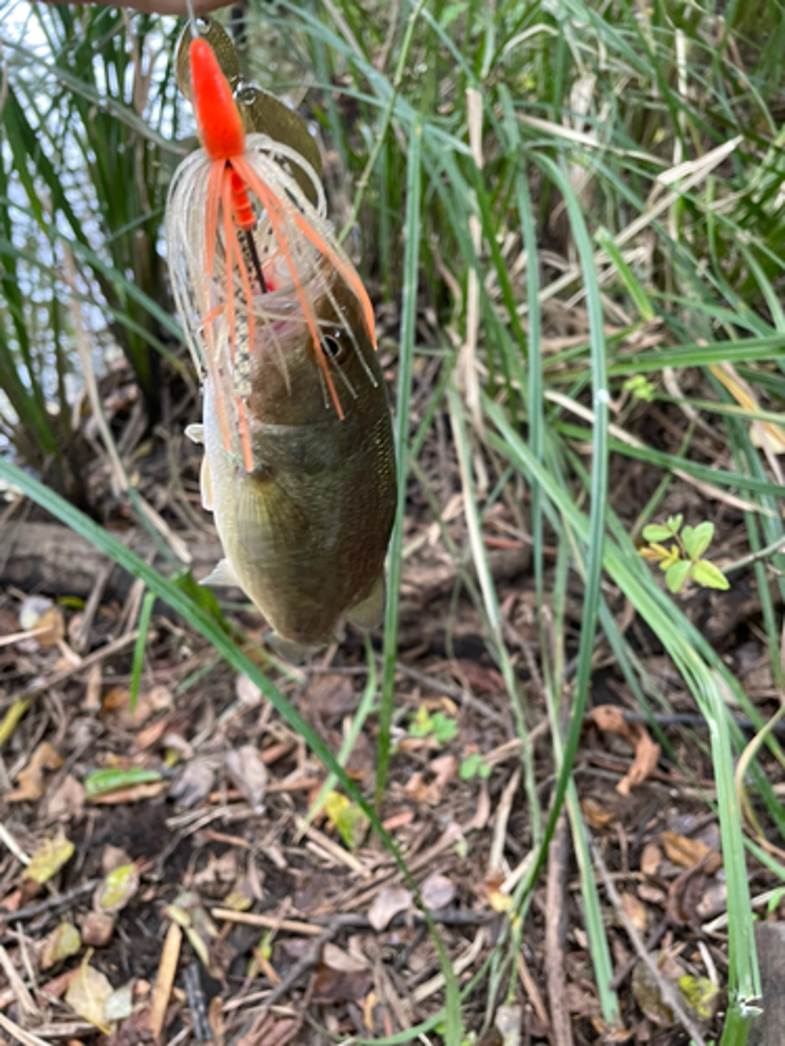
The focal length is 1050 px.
Relative to the camera, the brown fallen leaf at (635, 739) sits at a depth of 0.59 m.
